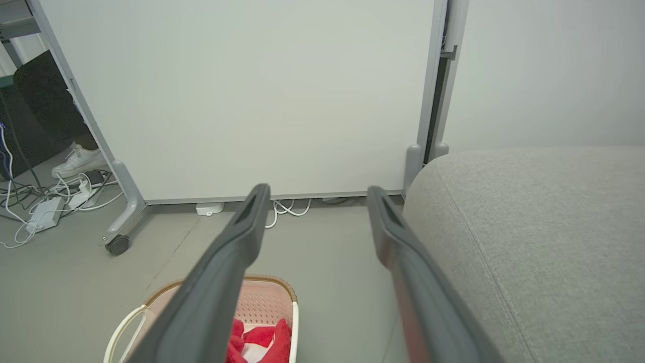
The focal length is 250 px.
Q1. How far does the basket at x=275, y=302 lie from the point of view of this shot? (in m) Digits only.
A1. 0.497

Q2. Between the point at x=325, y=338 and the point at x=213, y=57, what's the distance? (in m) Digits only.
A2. 0.713

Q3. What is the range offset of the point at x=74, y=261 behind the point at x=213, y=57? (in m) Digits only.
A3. 0.134

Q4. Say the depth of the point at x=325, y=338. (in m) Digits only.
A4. 0.518

